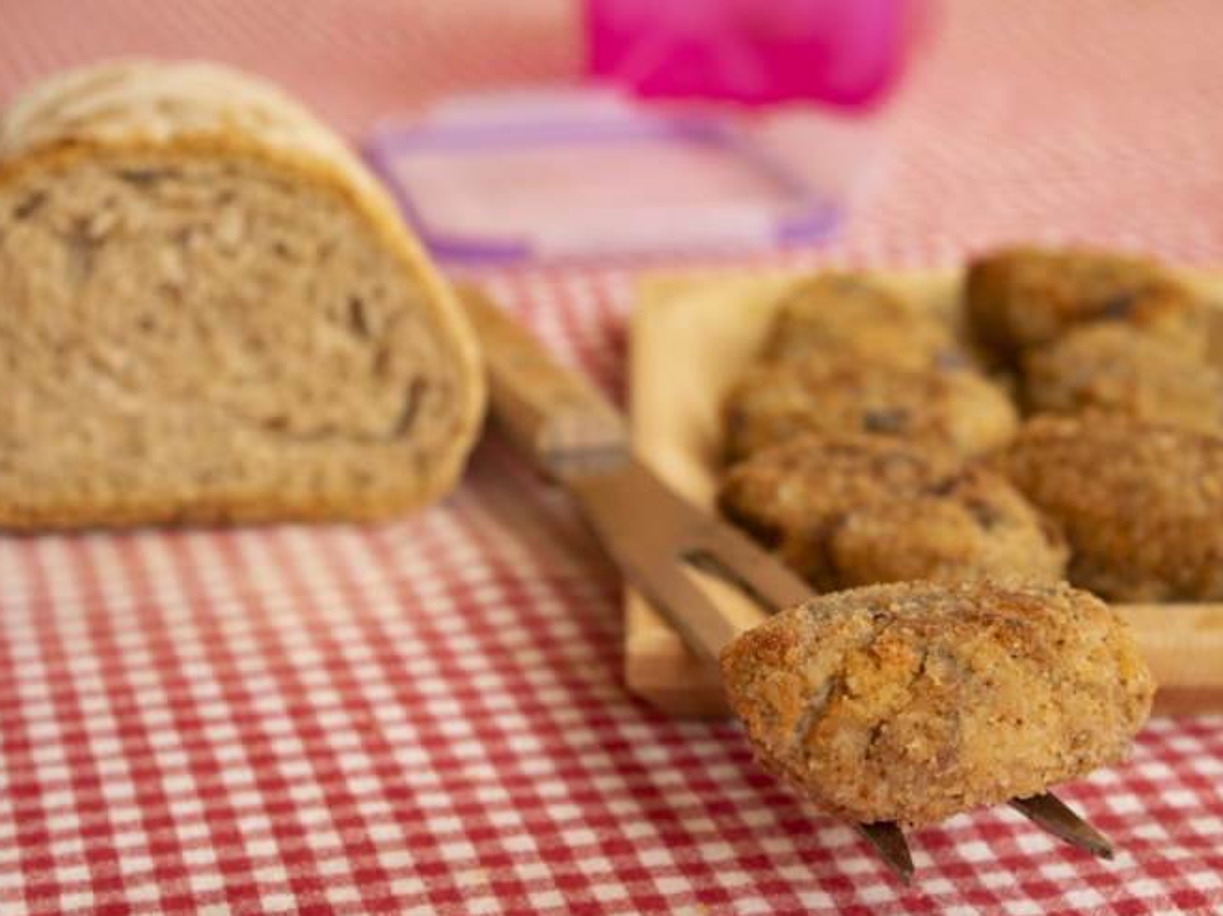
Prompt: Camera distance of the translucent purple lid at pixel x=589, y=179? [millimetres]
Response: Approx. 804 mm

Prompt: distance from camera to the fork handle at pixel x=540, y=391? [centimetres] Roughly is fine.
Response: Approx. 62 cm

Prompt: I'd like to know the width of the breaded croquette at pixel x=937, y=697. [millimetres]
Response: Approx. 37 mm

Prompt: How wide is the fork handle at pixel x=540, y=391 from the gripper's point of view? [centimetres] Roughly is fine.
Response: Approx. 2 cm

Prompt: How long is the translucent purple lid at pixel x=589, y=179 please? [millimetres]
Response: Approx. 131 mm

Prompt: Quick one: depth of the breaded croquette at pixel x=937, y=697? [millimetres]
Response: Approx. 462 mm

